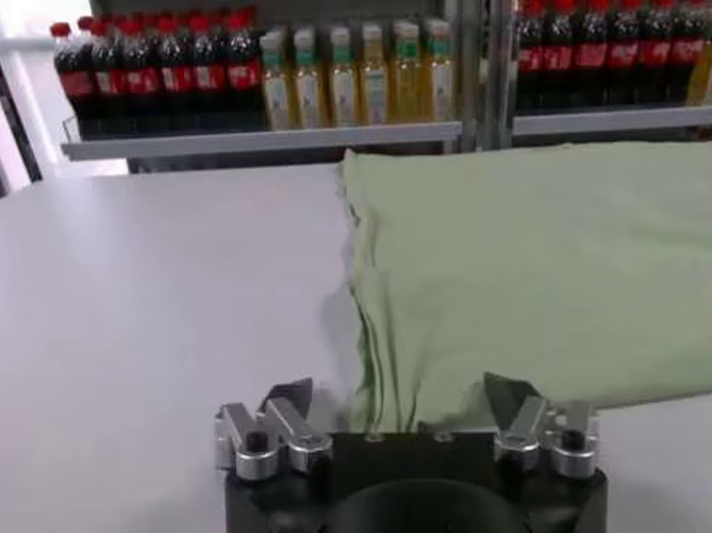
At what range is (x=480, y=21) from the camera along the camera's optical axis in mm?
920

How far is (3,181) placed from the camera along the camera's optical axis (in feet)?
6.09

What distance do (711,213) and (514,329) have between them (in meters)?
0.26

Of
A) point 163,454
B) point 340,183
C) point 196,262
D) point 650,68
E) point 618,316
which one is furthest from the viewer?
point 650,68

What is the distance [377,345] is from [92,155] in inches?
42.23

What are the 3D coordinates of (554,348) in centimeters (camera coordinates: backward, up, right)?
(-25.5, -4.4, 10.8)

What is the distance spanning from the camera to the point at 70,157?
1100 millimetres

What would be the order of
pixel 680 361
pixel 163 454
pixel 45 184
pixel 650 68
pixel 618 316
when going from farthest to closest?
pixel 650 68 → pixel 45 184 → pixel 618 316 → pixel 680 361 → pixel 163 454

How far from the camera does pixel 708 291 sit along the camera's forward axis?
0.30m

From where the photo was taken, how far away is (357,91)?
106.0 cm

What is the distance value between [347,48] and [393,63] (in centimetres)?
10.5

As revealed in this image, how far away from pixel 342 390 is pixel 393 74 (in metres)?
0.95

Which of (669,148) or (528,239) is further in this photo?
(669,148)

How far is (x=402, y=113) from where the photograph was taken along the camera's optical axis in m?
1.08

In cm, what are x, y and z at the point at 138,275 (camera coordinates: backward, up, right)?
(-35.6, -0.7, -16.0)

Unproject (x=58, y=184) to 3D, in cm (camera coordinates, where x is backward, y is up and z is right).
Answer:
(-55.9, 9.4, -34.2)

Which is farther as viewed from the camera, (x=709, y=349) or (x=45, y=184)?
(x=45, y=184)

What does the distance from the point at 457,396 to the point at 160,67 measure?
3.450 feet

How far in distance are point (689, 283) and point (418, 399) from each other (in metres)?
0.21

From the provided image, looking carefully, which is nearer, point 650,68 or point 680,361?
point 680,361

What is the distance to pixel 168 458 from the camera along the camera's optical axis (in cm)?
21.0

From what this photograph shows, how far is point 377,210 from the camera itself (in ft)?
1.43

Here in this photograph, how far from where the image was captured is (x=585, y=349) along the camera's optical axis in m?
0.25
